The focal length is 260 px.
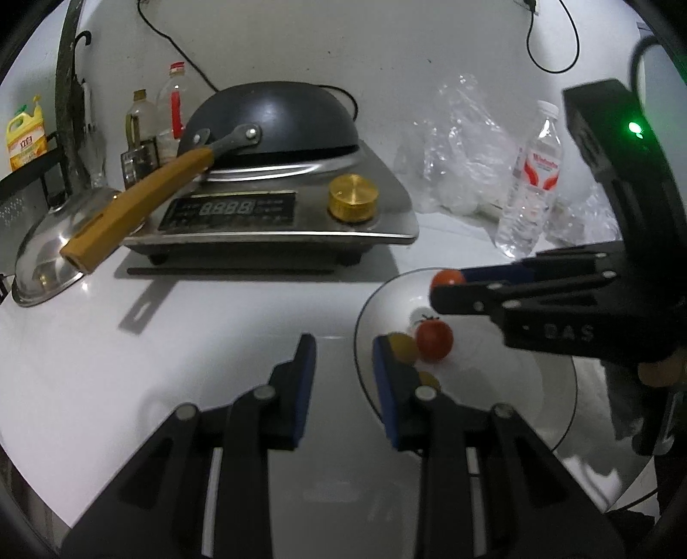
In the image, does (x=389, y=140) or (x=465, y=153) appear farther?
(x=389, y=140)

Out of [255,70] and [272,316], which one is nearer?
[272,316]

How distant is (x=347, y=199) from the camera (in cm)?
18.8

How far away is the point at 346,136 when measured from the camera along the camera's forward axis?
34.2cm

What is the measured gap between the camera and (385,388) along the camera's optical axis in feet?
0.28

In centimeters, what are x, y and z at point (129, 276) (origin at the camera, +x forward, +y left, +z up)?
(23.5, 24.9, 0.1)

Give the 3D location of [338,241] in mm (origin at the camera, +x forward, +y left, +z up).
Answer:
(202, 3, 28)

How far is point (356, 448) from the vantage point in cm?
13.1

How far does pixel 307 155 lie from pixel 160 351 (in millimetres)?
259

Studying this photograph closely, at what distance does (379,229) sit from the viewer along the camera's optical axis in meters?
0.20

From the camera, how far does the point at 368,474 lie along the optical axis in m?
0.12

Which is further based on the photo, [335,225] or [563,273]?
[335,225]

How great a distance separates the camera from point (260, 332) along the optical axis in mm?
197

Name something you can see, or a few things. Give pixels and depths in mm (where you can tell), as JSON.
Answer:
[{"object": "plate", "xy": [494, 387], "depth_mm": 156}, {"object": "water bottle", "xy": [533, 180]}, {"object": "gold knob", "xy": [353, 198], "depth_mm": 189}, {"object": "steel lid", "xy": [47, 258]}, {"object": "induction cooker", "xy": [279, 215], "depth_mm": 205}, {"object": "small yellow fruit", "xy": [404, 346], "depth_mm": 157}]

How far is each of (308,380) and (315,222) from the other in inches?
5.40

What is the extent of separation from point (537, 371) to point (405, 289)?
0.14 meters

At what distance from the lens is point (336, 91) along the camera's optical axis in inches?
18.80

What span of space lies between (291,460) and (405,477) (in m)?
0.07
